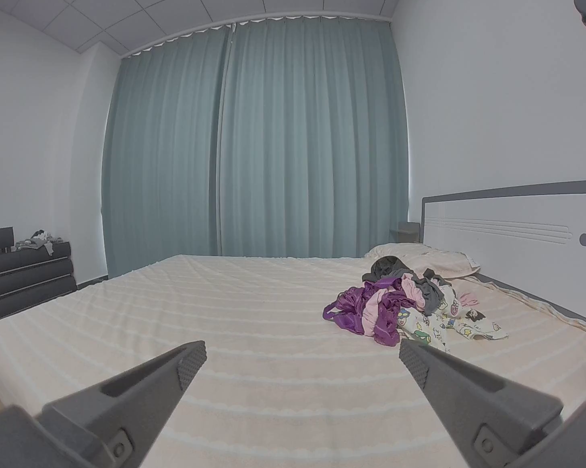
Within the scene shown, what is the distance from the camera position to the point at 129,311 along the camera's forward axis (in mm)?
588

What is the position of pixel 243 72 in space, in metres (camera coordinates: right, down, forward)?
(-0.489, -1.572, 1.706)

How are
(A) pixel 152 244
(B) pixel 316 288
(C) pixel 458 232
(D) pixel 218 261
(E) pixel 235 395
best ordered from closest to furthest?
(E) pixel 235 395, (B) pixel 316 288, (C) pixel 458 232, (D) pixel 218 261, (A) pixel 152 244

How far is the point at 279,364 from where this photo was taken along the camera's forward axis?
15.50 inches

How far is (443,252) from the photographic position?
3.365ft

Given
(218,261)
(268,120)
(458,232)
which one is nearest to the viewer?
(458,232)

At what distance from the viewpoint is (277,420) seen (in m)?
0.250

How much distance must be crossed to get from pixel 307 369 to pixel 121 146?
2.741 meters

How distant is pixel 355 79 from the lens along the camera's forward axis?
165.9 centimetres

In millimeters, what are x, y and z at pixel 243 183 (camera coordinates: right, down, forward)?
(-437, -444, 1791)

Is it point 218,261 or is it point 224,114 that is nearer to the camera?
point 218,261

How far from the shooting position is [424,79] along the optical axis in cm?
125.1

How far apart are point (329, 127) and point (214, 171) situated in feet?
3.608

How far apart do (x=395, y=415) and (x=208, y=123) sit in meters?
2.242

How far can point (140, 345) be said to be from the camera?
405mm

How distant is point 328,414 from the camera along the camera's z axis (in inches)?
10.31

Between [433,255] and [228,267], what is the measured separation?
1.161m

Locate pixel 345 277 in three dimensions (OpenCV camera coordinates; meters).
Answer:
(0.260, 0.215, 0.997)

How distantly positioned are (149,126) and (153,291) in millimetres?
1947

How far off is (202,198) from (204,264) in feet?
2.554

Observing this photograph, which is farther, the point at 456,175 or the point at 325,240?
the point at 325,240

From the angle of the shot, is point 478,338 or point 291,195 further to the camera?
point 291,195

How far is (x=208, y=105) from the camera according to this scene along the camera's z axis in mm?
1752
